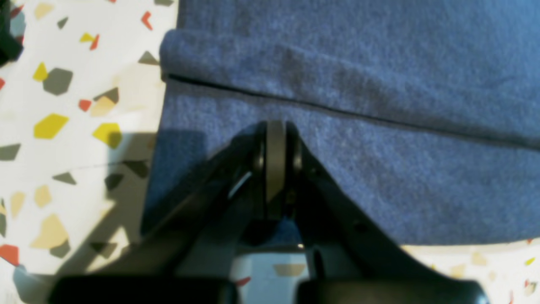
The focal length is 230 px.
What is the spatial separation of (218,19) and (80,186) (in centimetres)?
12.1

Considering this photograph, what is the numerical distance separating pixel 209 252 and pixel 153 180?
6.7 cm

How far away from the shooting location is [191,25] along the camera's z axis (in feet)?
0.449

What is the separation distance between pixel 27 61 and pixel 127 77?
0.053 meters

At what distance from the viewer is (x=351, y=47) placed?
6.08 inches

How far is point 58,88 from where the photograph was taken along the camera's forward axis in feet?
0.397

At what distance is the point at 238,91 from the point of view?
0.134 m

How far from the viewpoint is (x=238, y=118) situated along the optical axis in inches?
5.22

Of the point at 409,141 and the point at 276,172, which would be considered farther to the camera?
the point at 409,141

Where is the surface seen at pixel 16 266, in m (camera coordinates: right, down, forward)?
(-0.119, 0.052, 0.102)

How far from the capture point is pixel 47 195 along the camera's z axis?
0.111 meters

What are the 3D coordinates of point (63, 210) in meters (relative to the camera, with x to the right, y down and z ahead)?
(-0.103, 0.027, 0.111)

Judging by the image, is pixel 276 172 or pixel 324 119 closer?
pixel 276 172

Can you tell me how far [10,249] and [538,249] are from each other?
30.4cm

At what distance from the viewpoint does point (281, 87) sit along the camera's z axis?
135 millimetres

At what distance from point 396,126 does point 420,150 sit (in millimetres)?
21

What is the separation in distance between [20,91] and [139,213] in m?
0.091

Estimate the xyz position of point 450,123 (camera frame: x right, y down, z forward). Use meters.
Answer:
(0.115, -0.020, 0.148)

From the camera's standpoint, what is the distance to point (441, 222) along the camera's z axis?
0.138 m

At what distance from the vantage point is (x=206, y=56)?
12.8cm
